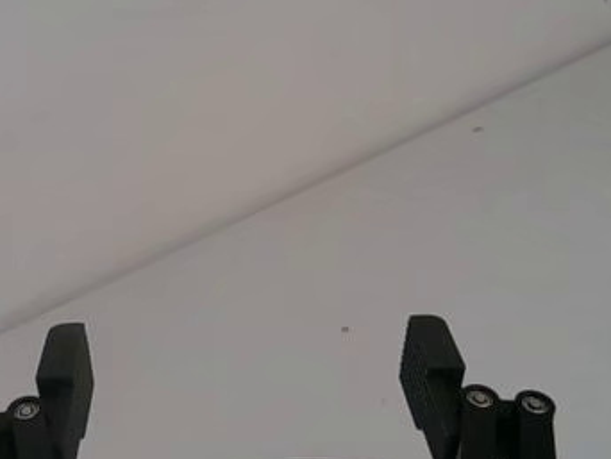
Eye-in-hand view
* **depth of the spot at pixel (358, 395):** 14.5 inches
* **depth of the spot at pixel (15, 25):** 15.7 inches
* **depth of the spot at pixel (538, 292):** 16.5 inches
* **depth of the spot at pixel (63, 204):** 18.0 inches
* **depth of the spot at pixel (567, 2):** 27.7 inches
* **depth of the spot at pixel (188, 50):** 18.4 inches
